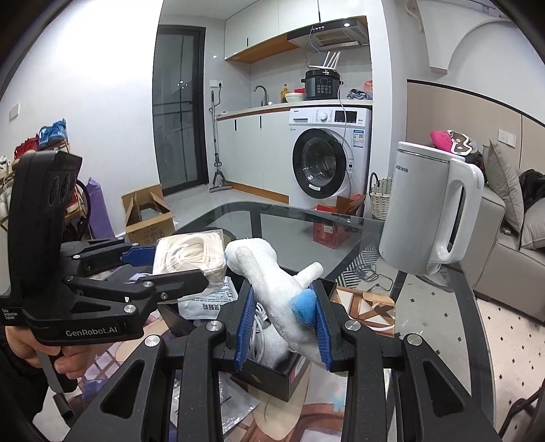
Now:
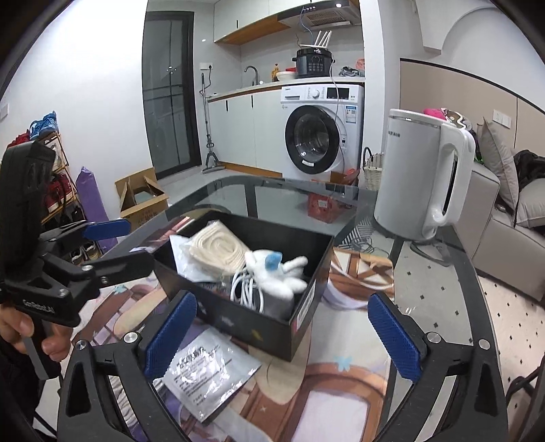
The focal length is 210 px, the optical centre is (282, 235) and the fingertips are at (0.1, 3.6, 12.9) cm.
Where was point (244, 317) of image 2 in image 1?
[244, 363]
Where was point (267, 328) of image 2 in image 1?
[265, 375]
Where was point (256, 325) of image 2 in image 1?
[255, 371]
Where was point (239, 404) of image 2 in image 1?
[237, 437]
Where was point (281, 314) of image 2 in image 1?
[279, 363]
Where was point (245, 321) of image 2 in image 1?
[245, 367]
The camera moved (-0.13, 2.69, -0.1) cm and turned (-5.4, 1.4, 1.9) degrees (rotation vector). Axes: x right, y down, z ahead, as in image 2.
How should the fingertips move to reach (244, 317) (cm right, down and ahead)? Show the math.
Same point in image 1: (244, 363)
Lens distortion: too large to triangulate
Depth ≈ 15.6 cm
Right of the camera ≈ -3.1 cm
Down from the camera ≈ 6.5 cm
Offset = (right, down, depth) − fingertips = (-3.1, 6.5, 15.6) − (0.1, 3.6, 12.9) = (-3.2, 2.9, 2.7) cm
Between the fingers? no
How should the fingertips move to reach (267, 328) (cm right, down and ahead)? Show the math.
Same point in image 1: (265, 375)
Lens distortion: too large to triangulate
Depth ≈ 14.9 cm
Right of the camera ≈ -1.2 cm
Down from the camera ≈ 7.1 cm
Offset = (right, down, depth) − fingertips = (-1.2, 7.1, 14.9) − (0.1, 3.6, 12.9) = (-1.3, 3.5, 2.0) cm
Between the fingers? no
